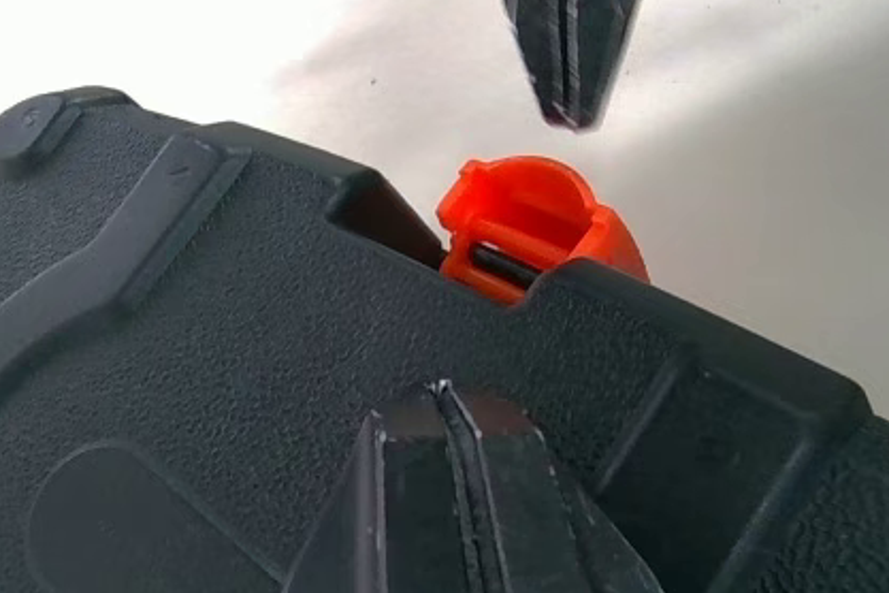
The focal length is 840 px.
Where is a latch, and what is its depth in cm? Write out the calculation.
Pixel: (538, 237)
Edge pixels: (449, 236), (621, 219)
Apparent size = √((621 - 449)² + (236 - 219)²) = 173 px
Actual size ≈ 2.4 cm
Distance = focal length × actual size / apparent size = 840 × 2.4 / 173 = 11.7 cm
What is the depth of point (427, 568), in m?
0.064
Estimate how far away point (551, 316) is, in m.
0.105
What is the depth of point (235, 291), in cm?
12.7
